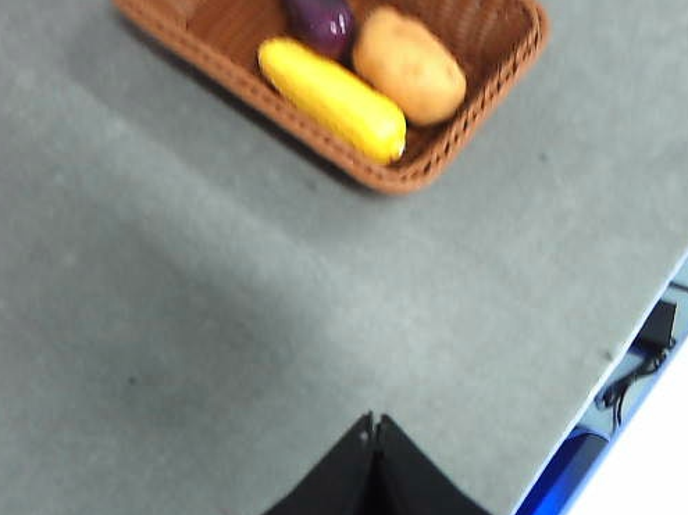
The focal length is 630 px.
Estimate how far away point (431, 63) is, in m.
0.461
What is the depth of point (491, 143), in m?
0.499
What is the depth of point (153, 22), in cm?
47.5
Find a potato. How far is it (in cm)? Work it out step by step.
Location: (399, 57)
Edge pixels: (363, 24), (456, 109)
Apparent size = √((456 - 363)² + (109 - 24)²) = 126 px
Real size ≈ 9.9 cm
Depth = focal length × real size / apparent size = 630 × 9.9 / 126 = 49.5 cm
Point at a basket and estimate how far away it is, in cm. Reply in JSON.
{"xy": [214, 20], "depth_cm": 53.6}
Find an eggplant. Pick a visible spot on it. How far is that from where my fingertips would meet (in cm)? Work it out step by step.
Where the fingertips would meet: pixel (374, 436), depth ≈ 13.3 cm
Eggplant: pixel (323, 20), depth ≈ 47.9 cm
Forward = object depth - fingertip depth = 47.9 - 13.3 = 34.6 cm
Right of the fingertips ≈ -3.9 cm
Down from the fingertips ≈ -24.6 cm
Total distance = √(forward² + right² + down²) = √(34.6² + (-3.9)² + (-24.6)²) = 42.6 cm
